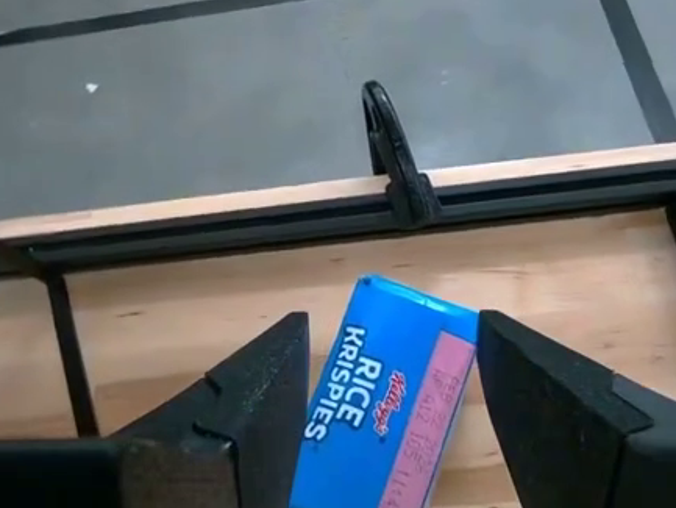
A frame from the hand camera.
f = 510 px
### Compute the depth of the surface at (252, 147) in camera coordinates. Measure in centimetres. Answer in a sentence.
The surface at (252, 147) has a depth from the camera of 141.8 cm.

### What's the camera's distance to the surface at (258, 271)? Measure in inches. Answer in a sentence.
Looking through the camera, the surface at (258, 271) is about 11.9 in away.

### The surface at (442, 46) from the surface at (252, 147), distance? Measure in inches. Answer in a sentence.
The estimated distance from the surface at (252, 147) to the surface at (442, 46) is 25.2 in.

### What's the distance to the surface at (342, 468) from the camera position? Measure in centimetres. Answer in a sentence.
In this image, the depth of the surface at (342, 468) is roughly 13.5 cm.

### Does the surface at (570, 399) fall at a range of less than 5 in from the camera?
Yes.

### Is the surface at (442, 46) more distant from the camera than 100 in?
No.

